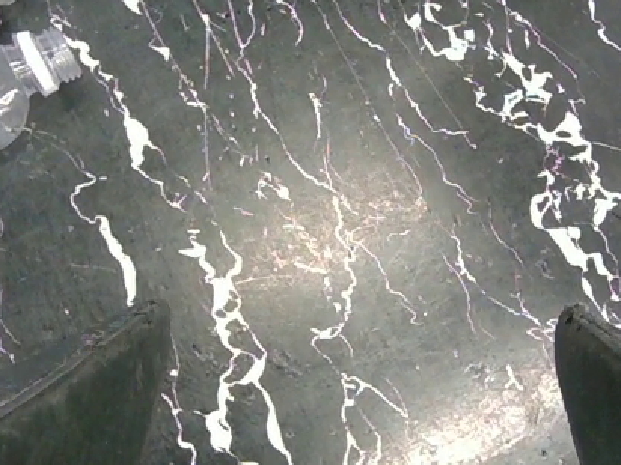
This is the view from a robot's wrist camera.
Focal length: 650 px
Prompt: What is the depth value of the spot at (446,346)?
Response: 35.3 cm.

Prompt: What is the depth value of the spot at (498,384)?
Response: 35.0 cm.

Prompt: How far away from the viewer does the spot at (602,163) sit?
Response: 37.6 cm.

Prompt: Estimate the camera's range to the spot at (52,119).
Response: 36.7 cm.

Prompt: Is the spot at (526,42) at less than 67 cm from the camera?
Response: Yes.

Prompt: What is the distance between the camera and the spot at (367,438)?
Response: 34.3 cm.

